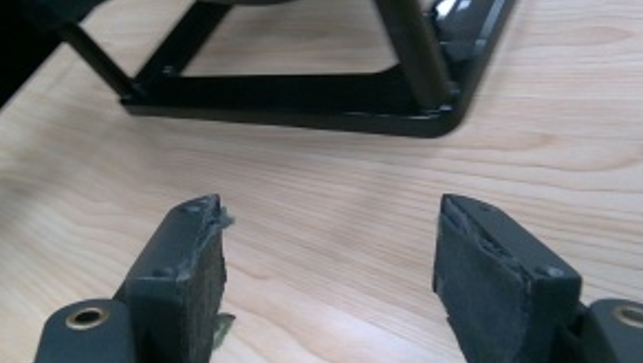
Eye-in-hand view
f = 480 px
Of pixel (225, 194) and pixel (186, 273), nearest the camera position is pixel (186, 273).
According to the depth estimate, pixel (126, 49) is 45.1cm from the camera.
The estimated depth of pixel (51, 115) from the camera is 43.9cm.
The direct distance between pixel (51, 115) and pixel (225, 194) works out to 28.2cm.
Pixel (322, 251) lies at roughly 20.5cm from the camera.
